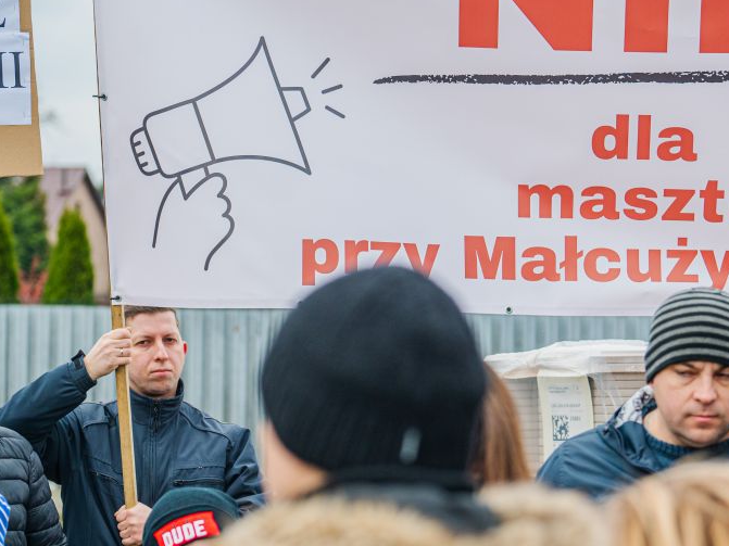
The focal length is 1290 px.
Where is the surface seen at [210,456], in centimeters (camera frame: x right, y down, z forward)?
(-53, 63, 438)

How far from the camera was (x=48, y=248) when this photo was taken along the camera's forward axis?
157 ft

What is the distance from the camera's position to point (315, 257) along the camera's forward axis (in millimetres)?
3748

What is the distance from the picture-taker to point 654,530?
1569 millimetres

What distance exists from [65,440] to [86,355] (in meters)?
0.35

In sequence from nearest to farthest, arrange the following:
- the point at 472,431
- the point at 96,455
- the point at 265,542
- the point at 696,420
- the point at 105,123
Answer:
the point at 265,542 < the point at 472,431 < the point at 696,420 < the point at 105,123 < the point at 96,455

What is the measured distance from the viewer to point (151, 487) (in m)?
4.31

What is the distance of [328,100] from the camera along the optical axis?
12.3 feet

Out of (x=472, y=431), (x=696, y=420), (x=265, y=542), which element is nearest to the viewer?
(x=265, y=542)

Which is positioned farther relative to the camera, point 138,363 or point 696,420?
point 138,363

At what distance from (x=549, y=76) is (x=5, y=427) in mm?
2094

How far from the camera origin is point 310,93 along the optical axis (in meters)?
3.76

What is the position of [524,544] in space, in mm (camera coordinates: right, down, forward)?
(152, 259, 1226)

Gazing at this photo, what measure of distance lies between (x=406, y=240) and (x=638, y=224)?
2.23 feet

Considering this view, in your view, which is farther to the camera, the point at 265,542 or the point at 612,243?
the point at 612,243

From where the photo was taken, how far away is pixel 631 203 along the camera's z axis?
3.80 meters

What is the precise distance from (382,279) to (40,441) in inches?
124

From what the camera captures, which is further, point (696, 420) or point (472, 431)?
point (696, 420)

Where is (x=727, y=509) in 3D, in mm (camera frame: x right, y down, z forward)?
(440, 287, 1562)

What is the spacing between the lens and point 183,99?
12.2ft

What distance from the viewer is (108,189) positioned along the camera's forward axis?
3636 mm

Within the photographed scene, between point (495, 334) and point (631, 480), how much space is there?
9264mm

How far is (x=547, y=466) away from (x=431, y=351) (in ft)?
6.05
